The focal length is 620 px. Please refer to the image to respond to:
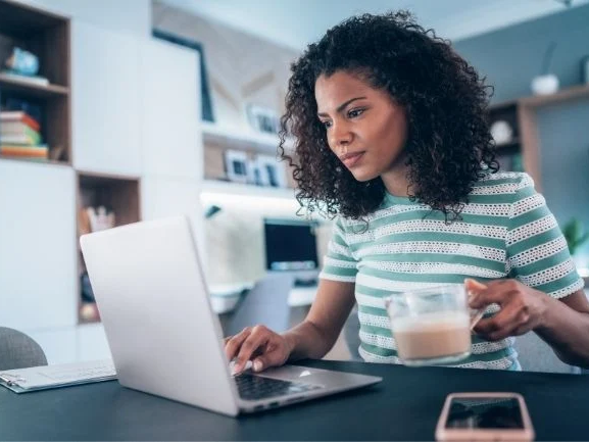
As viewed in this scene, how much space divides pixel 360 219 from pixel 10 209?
2.07 m

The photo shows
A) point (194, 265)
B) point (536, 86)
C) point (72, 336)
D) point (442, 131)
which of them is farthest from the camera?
point (536, 86)

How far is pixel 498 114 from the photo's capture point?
5.19m

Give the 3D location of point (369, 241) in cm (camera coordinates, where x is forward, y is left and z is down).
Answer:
(139, -17, 5)

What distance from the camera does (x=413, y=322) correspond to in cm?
76

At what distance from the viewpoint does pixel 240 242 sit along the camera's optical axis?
4.74 meters

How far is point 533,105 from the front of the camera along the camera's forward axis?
492cm

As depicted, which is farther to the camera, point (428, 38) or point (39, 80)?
point (39, 80)

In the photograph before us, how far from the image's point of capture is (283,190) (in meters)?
4.74

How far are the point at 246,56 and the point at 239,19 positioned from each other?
0.30 meters

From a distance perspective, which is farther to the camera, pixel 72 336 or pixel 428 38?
pixel 72 336

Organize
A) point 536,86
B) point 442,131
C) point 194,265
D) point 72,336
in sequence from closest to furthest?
point 194,265 < point 442,131 < point 72,336 < point 536,86

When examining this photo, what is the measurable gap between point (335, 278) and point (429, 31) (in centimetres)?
61

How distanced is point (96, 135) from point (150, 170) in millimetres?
388

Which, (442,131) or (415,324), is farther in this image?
(442,131)

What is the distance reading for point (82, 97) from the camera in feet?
10.6

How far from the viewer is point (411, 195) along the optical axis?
4.34 feet

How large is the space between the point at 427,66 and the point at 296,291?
3.28 m

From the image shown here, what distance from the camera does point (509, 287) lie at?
2.68ft

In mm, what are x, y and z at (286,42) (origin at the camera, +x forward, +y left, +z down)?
(5377, 71, -1553)

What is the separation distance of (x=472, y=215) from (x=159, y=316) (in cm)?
69

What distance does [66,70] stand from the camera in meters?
3.19

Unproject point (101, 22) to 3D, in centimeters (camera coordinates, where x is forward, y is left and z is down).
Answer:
(348, 108, -111)
